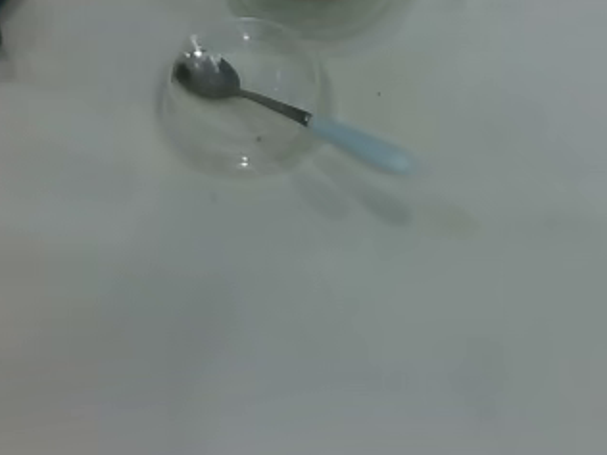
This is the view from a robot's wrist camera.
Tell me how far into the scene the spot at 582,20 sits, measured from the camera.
Its depth is about 60.3 cm.
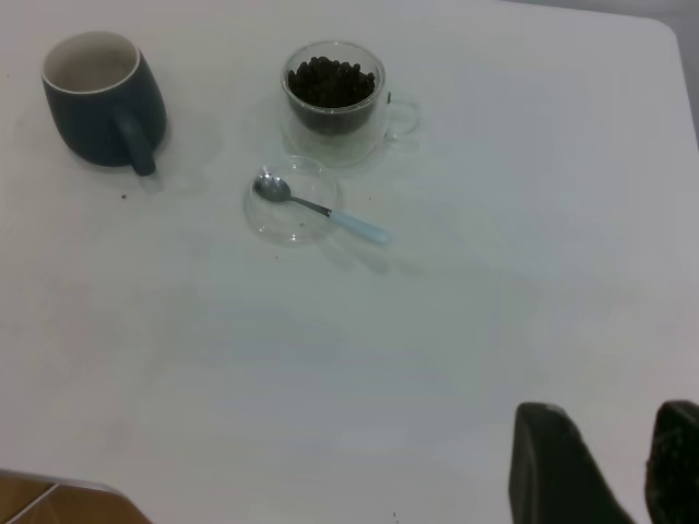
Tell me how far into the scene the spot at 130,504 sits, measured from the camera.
Its depth is about 44.9 cm.
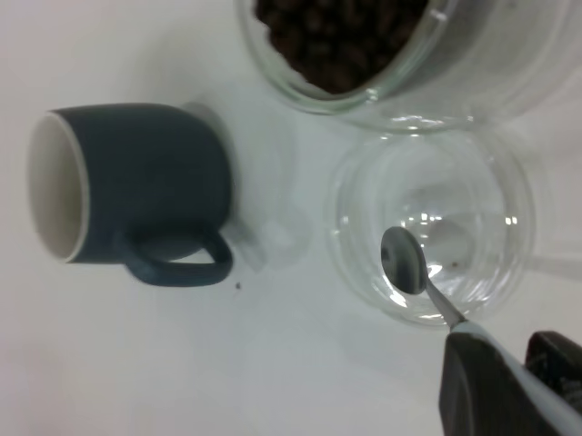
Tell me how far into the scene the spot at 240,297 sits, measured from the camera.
Its depth is about 33.0 cm.
